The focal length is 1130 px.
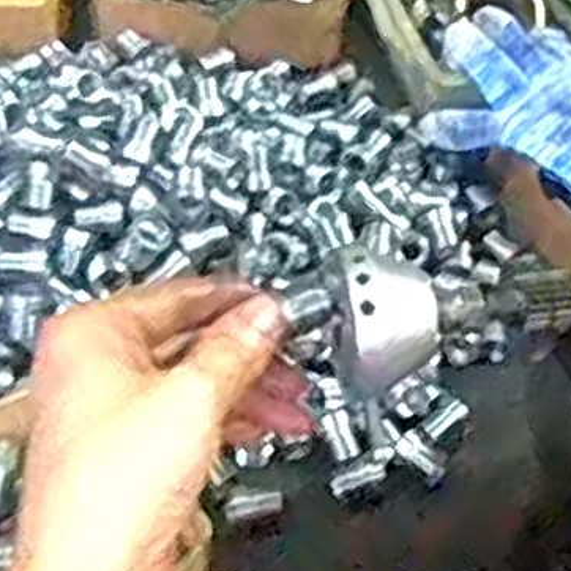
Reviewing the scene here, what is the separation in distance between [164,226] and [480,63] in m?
0.226

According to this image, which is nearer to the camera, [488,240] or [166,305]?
[166,305]

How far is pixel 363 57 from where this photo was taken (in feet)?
2.597

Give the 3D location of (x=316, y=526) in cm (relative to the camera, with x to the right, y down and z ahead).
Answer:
(1.4, 10.8, 50.9)

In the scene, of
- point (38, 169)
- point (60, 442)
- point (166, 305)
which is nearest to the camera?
point (60, 442)

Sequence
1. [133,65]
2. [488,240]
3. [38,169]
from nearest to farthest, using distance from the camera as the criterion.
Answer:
[38,169], [488,240], [133,65]

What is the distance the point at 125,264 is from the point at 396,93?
1.020ft

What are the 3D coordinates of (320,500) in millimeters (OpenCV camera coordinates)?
(16, 98, 516)

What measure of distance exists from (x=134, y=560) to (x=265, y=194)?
1.009 feet

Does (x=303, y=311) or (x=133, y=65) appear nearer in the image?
(x=303, y=311)

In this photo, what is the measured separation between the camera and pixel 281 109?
69.3 centimetres

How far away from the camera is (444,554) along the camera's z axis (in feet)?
1.680

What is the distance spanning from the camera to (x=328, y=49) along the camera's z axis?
75.5 centimetres

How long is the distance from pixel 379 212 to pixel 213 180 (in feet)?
0.318

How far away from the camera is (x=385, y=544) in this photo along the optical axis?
51.0 centimetres

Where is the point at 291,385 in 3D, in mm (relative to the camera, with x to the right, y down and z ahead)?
(2, 35, 399)

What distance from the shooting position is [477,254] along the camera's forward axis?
639 millimetres

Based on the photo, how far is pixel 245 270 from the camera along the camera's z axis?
55.8 centimetres

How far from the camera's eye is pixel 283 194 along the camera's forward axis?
0.604 metres

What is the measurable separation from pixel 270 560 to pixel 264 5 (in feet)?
1.347

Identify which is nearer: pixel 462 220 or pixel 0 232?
pixel 0 232

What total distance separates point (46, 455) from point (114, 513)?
0.087 ft

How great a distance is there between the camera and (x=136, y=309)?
36.9 cm
